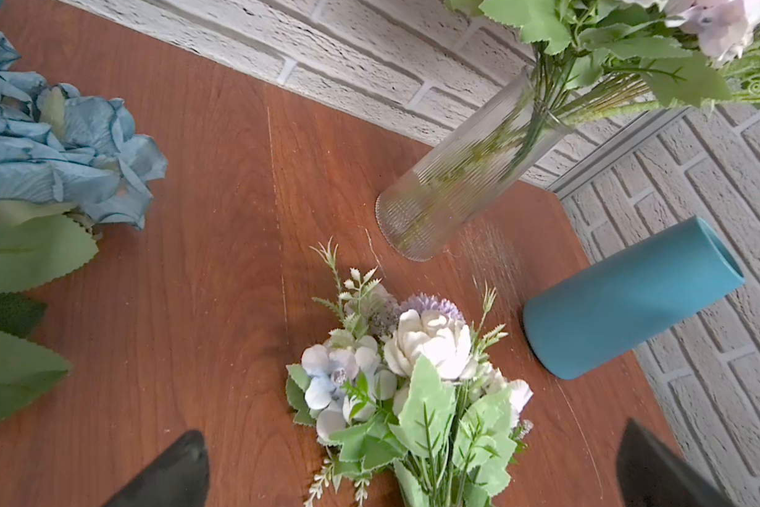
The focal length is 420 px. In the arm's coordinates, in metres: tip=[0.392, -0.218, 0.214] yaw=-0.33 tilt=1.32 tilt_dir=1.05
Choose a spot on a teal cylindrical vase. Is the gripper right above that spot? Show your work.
Teal cylindrical vase: pixel (667, 277)
Where the gripper would land: below the picture
Offset right in the picture ~ 0.333 m
Offset up in the picture ~ 0.212 m
Picture right, in the arm's axes = (cos(yaw), sin(yaw)) = (cos(-0.33), sin(-0.33)) = (0.946, -0.324)
Picture up, in the arm's axes = (-sin(yaw), cos(yaw)) = (0.324, 0.946)
Move = offset right * picture right + offset up * picture up = 0.333 * (0.946, -0.324) + 0.212 * (0.324, 0.946) = (0.384, 0.093) m
Goal = tip + move = (0.392, -0.218) + (0.384, 0.093) = (0.776, -0.125) m
Distance to move = sqrt(0.384**2 + 0.093**2) = 0.395 m
Lined up (within 0.02 m)? 0.395 >= 0.02, so no
